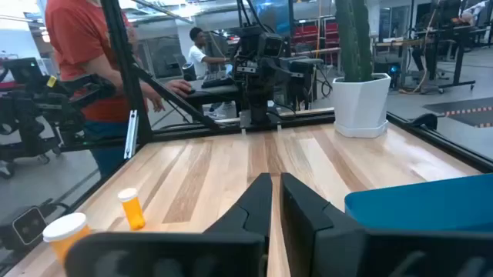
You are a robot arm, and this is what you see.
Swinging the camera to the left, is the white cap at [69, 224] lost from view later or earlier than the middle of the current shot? later
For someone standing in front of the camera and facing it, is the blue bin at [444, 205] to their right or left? left
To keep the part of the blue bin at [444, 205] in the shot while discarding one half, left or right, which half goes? left
